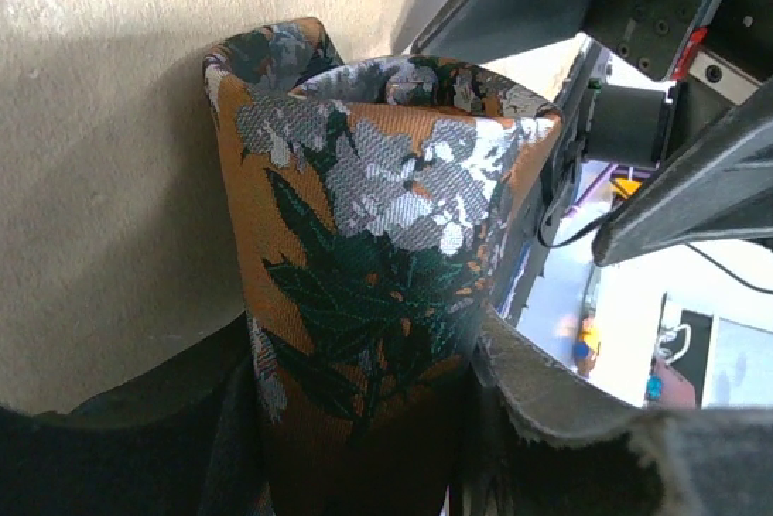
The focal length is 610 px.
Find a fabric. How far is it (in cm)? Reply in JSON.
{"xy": [382, 150], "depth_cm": 7.5}
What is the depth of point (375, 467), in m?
0.098
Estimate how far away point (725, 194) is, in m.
0.148
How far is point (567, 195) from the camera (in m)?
0.492
